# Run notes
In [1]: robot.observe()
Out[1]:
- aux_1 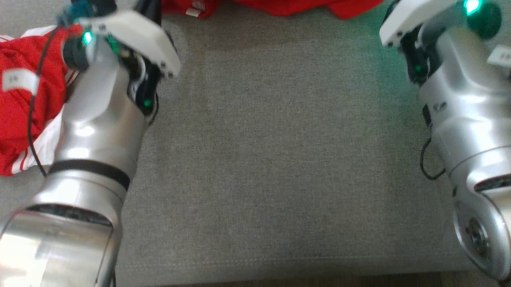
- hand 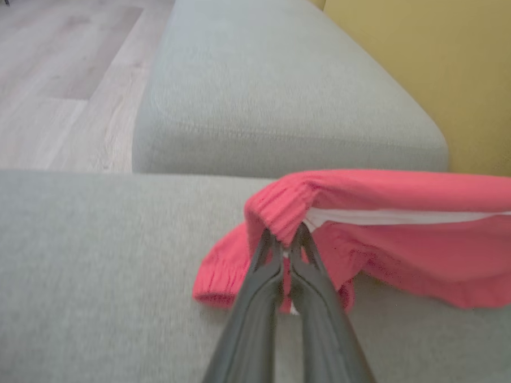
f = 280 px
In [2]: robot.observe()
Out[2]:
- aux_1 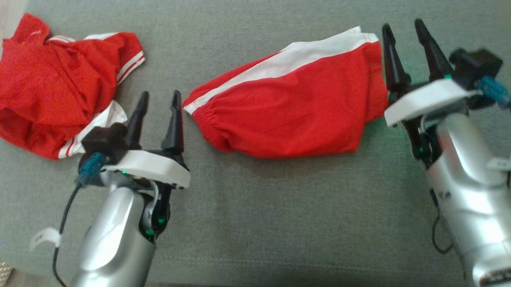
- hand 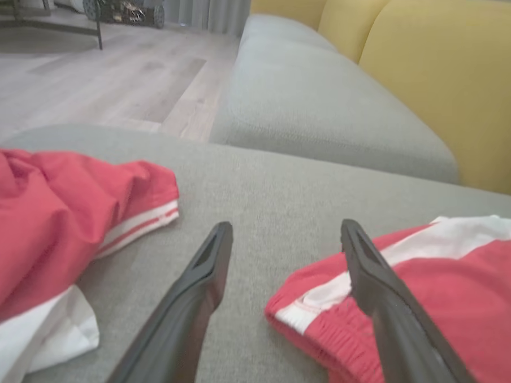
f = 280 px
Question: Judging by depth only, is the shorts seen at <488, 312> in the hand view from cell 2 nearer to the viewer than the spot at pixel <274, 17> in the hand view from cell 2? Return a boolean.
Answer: True

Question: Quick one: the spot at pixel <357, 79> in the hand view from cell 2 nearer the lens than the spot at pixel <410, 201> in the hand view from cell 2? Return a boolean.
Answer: False

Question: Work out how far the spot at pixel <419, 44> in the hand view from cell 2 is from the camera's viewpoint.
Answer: Around 89.4 centimeters.

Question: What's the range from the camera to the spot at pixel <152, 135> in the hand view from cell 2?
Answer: Maybe 36.4 centimeters.

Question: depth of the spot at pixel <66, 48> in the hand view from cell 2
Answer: Its depth is about 180.2 centimeters.

